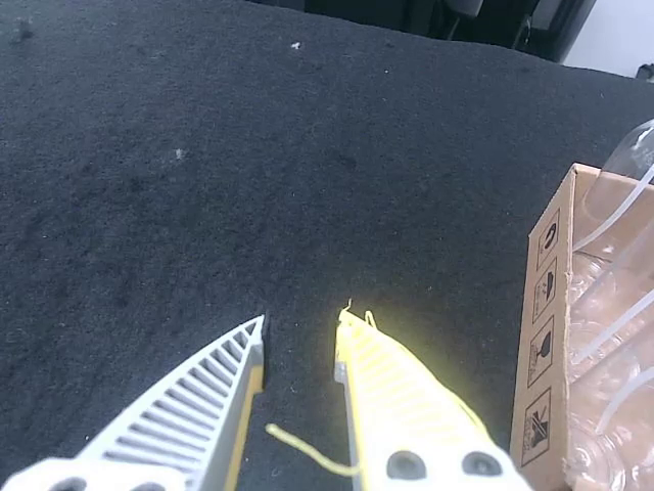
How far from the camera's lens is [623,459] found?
0.592 feet

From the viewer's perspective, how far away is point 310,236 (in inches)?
9.62

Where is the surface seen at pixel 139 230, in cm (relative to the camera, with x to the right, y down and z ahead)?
(-9.1, -0.4, 24.0)

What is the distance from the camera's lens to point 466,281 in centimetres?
23.3

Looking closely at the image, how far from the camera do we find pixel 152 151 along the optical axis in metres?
0.276

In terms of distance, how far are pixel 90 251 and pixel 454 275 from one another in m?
0.181

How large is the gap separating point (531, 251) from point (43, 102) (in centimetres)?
30.6

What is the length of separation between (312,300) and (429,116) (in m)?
0.165

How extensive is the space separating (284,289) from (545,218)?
13.7cm

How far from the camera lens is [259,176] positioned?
269mm

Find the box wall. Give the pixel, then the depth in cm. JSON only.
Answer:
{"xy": [547, 338], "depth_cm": 18.3}

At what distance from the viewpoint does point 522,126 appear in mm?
312

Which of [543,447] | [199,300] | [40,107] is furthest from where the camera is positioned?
[40,107]

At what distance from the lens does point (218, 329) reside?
208 mm

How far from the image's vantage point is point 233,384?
0.091 meters

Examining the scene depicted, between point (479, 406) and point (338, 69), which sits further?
point (338, 69)

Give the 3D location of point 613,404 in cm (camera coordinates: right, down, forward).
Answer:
(12.2, 6.8, 19.0)

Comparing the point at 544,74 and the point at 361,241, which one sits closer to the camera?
the point at 361,241
